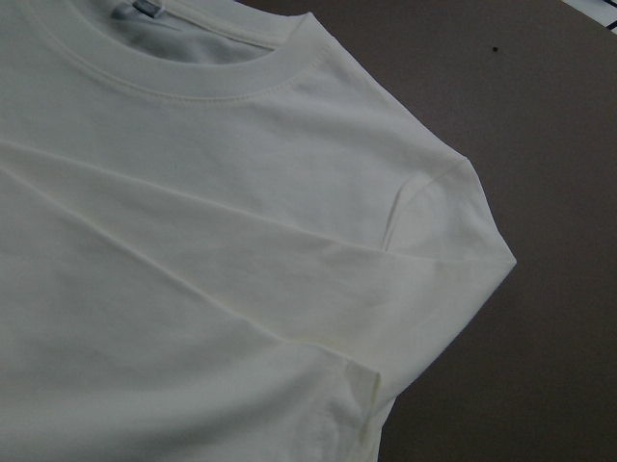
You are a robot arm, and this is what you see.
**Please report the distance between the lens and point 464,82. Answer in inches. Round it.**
~12 in

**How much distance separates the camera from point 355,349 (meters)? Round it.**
~0.24 m

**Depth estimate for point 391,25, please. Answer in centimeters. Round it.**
~31 cm

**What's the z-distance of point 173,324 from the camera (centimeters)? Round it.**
~22 cm

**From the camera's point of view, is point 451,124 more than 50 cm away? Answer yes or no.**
No

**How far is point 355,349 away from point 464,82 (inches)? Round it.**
~8 in

